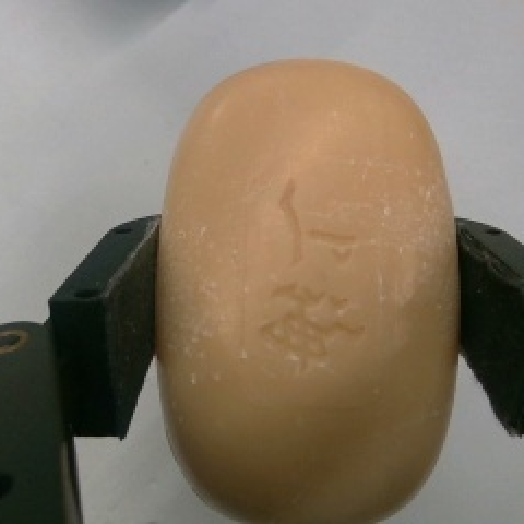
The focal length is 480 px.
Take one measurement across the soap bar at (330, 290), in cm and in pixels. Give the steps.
Real span ≈ 5.3 cm
Edges: (158, 290), (457, 290)
Apparent span = 457 - 158 = 299 px
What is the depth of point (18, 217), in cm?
18.4
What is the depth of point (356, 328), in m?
0.074
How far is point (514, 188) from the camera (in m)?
0.185
